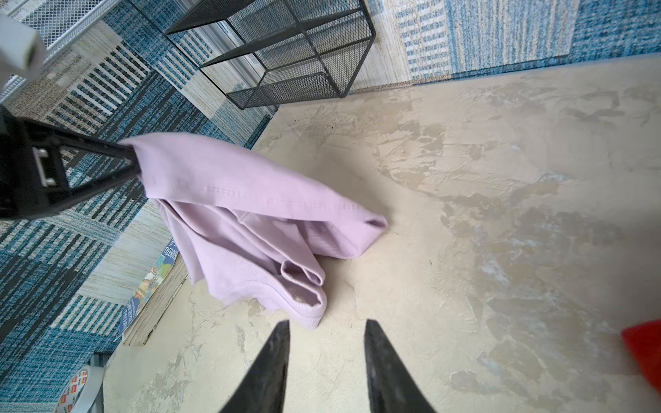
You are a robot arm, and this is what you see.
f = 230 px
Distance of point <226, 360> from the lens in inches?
12.6 in
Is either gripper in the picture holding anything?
Yes, the black gripper at the left is holding up part of a light pink cloth, while the dark fingers at the bottom are empty.
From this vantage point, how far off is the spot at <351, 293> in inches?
10.7 in
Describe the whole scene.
A black gripper at the left lifts a light pink cloth over a mottled beige surface, while another pair of dark gripper fingers points in from the bottom. A black mesh rack stands at the top, with blue and cream patterned material behind it and along the left. Something like a book or a stack of paper is at the lower left, and part of a red object shows at the right edge.
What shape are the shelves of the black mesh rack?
Flat and roughly rectangular
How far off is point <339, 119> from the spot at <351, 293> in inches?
12.5 in
